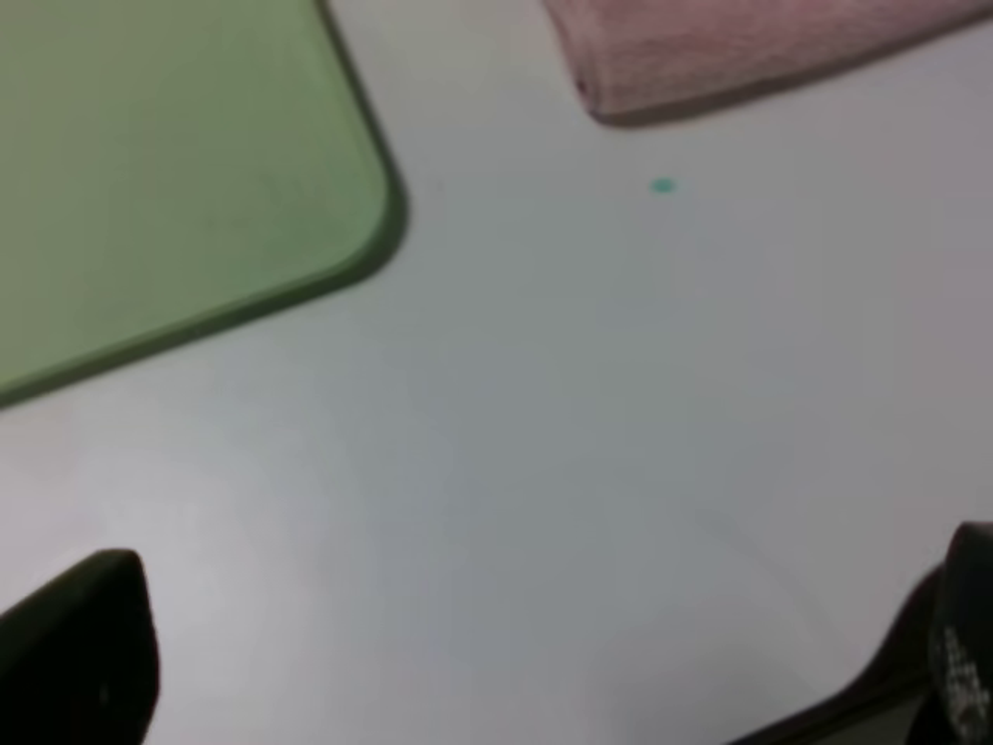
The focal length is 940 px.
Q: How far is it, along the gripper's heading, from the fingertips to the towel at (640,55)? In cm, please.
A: Approximately 26.4 cm.
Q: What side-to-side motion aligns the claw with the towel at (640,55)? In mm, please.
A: Right 48 mm.
